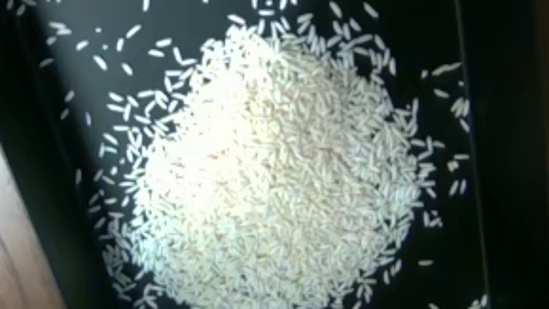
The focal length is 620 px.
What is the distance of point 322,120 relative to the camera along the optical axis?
0.26 metres

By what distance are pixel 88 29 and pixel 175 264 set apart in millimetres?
108

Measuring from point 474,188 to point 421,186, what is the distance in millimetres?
23

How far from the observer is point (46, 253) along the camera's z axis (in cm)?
24.4

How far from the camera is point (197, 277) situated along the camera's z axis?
0.28 metres

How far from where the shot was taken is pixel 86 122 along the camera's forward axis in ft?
0.81

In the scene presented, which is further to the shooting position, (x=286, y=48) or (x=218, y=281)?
(x=218, y=281)

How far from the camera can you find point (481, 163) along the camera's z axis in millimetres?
273

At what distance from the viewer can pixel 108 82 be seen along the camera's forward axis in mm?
244

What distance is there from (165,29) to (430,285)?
0.540 feet

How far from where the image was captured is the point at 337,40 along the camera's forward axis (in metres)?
0.25

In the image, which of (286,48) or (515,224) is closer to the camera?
(286,48)

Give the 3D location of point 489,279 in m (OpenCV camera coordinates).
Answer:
(0.097, 0.058, 0.293)

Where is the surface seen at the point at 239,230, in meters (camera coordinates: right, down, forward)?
(-0.016, 0.034, 0.270)

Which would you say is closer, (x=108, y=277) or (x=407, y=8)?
(x=407, y=8)

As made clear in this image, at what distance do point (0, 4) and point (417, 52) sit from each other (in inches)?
6.40

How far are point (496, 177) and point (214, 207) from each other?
4.70 inches

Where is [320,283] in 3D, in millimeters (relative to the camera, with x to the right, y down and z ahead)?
(20, 59, 283)

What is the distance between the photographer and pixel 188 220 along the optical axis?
0.871ft

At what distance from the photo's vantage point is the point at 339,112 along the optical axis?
259 mm

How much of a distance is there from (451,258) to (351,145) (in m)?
0.07
